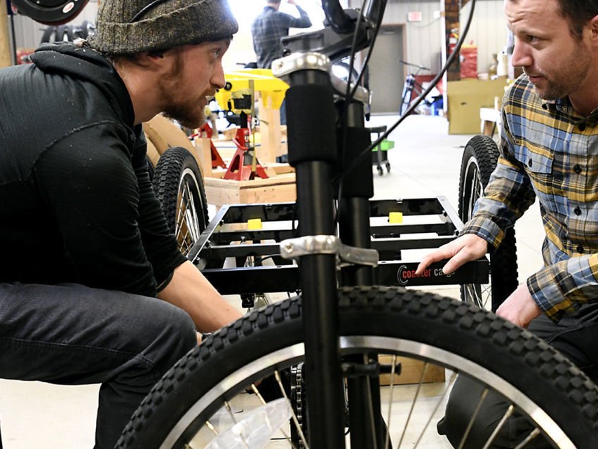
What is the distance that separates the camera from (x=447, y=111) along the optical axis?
12.9 metres

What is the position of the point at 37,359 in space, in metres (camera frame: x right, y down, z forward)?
(-0.44, 0.23, 1.61)

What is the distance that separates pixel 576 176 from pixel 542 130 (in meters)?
0.11

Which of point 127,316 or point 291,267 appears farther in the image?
point 291,267

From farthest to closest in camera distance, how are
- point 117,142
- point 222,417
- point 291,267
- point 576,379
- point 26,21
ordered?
point 26,21 > point 291,267 > point 117,142 > point 222,417 > point 576,379

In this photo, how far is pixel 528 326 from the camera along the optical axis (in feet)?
6.08

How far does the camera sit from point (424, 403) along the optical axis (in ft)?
8.64

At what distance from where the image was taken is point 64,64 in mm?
1636

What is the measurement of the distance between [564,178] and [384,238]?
744 millimetres

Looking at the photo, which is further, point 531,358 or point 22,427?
point 22,427

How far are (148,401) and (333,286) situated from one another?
0.24 meters

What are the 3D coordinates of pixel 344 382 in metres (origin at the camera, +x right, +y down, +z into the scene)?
(0.05, 0.17, 1.04)

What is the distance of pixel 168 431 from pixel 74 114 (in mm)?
701

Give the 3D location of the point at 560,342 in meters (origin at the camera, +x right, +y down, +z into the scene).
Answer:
(0.49, 0.22, 1.78)

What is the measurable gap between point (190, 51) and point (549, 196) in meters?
0.71

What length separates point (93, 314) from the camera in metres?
1.61

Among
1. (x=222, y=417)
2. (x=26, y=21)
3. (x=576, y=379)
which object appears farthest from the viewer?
(x=26, y=21)

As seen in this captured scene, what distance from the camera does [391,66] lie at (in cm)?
2241

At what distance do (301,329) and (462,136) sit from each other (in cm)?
1159

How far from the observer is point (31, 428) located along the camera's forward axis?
2.61 meters

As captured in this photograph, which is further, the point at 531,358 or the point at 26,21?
the point at 26,21

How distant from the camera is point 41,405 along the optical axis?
2.79 metres

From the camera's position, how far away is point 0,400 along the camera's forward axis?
9.38ft
